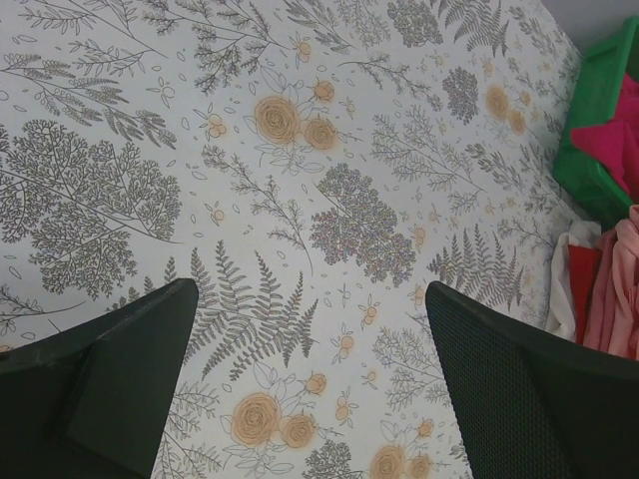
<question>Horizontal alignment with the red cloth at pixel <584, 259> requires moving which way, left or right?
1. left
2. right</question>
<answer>2. right</answer>
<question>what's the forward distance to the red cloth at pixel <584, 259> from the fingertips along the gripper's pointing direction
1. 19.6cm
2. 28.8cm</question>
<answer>1. 19.6cm</answer>
